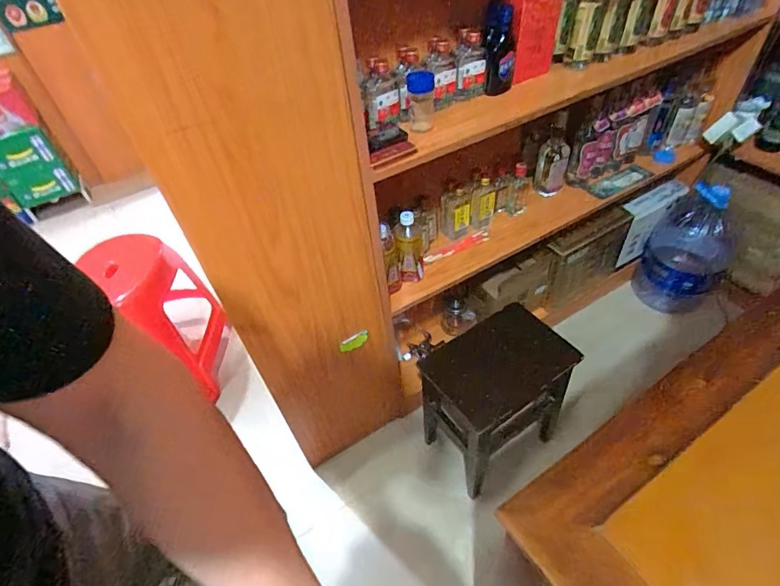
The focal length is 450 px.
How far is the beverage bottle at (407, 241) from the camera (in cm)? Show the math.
Edges: (405, 210), (412, 282)
Actual span ≈ 16.9 cm
Apparent span = √((412 − 405)² + (282 − 210)²) = 72 px
Depth = focal length × actual span / apparent span = 450 × 16.9 / 72 = 105.6 cm
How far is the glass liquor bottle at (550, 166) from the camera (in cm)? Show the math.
Edges: (558, 137), (545, 196)
Actual span ≈ 17.0 cm
Apparent span = √((558 − 545)² + (196 − 137)²) = 60 px
Depth = focal length × actual span / apparent span = 450 × 17.0 / 60 = 127.5 cm
